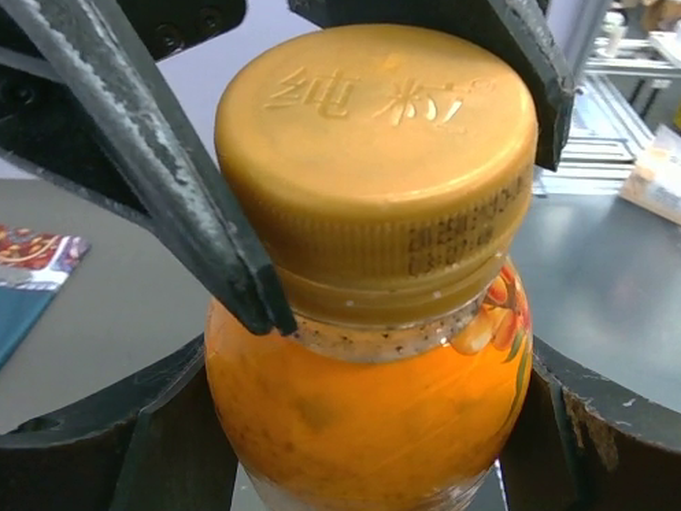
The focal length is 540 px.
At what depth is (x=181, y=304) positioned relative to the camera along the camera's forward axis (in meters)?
0.66

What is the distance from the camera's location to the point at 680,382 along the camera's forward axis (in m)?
0.61

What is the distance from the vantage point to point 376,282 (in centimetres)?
6.2

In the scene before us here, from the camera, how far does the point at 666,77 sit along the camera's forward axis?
120.6 centimetres

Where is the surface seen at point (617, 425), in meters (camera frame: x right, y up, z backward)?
(0.038, -0.023, -0.070)

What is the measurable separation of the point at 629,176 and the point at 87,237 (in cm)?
81.4

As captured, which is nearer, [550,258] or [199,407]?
[199,407]

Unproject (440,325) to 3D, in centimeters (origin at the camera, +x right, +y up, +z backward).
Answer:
(1.4, -1.0, -7.3)

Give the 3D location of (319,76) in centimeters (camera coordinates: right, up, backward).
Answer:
(-0.2, 2.2, -6.6)

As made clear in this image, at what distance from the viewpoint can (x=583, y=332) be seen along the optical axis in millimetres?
663

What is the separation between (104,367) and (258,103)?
597 mm

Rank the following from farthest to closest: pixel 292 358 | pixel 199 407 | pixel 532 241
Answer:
1. pixel 532 241
2. pixel 199 407
3. pixel 292 358

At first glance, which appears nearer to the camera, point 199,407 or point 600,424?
point 600,424

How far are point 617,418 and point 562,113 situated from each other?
0.04 meters

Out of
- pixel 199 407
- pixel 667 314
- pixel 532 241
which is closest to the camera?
pixel 199 407

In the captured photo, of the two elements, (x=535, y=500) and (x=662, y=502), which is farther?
(x=535, y=500)

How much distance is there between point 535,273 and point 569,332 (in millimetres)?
101

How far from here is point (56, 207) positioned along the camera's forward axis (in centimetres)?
76.6

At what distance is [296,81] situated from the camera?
0.216 ft

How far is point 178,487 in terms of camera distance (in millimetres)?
89

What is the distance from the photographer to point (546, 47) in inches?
2.89

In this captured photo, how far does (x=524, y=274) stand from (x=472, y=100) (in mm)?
710

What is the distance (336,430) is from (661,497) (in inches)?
1.67
